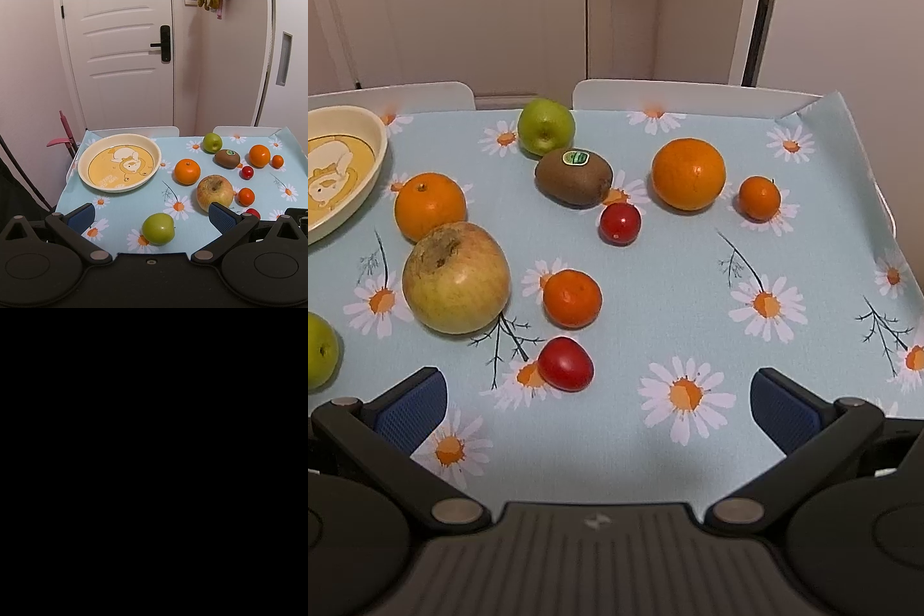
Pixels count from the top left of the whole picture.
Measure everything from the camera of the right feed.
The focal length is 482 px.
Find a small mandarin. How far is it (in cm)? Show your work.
Location: (758, 197)
Edge pixels: (751, 222), (766, 177)
Span in pixels = sqrt((766 - 751)**2 + (222 - 177)**2) = 47 px
True span ~ 3.9 cm
Depth = focal length * true span / span in pixels = 482 * 3.9 / 47 = 40.0 cm
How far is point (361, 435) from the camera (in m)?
0.074
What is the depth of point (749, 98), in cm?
46.2
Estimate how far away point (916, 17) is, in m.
0.425
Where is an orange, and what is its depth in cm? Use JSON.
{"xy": [431, 205], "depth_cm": 34.7}
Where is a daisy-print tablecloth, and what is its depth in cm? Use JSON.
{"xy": [718, 250], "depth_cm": 37.2}
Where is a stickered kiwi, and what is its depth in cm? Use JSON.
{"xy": [574, 177], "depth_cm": 37.6}
